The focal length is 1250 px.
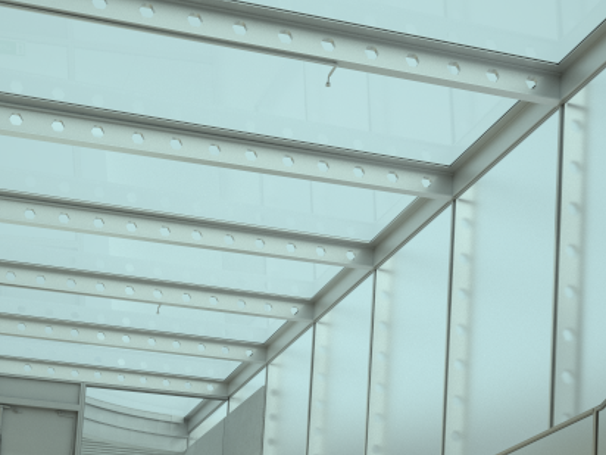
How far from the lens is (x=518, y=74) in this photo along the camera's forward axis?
9.38 meters

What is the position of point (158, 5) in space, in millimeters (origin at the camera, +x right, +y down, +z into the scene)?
(-905, -1306, 8605)

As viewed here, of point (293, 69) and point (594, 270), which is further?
point (293, 69)

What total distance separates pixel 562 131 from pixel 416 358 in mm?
2496

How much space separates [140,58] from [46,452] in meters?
7.85

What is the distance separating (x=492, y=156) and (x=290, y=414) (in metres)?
4.83

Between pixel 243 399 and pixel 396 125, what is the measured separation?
6.74m

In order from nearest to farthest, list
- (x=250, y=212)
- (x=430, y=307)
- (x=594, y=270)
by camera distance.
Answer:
1. (x=594, y=270)
2. (x=430, y=307)
3. (x=250, y=212)

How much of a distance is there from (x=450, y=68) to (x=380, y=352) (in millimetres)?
3218

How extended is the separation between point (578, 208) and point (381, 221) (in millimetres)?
3322

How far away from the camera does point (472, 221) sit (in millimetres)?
10452

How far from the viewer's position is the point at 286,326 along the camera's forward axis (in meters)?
14.7

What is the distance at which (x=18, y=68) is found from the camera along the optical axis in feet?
31.0

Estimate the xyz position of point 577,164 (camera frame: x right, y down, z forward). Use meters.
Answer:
(1.85, -0.39, 9.00)

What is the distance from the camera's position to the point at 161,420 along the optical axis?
16.5m

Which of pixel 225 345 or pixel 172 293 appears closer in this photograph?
pixel 172 293

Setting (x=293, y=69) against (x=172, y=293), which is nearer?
(x=293, y=69)

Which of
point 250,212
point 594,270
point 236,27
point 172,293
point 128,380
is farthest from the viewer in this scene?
point 128,380

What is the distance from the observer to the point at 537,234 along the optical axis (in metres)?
9.31

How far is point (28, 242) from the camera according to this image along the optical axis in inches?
490

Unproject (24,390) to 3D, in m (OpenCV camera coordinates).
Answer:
(-3.54, 2.00, 16.01)

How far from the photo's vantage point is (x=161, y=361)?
53.0 ft

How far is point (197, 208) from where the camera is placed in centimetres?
1170
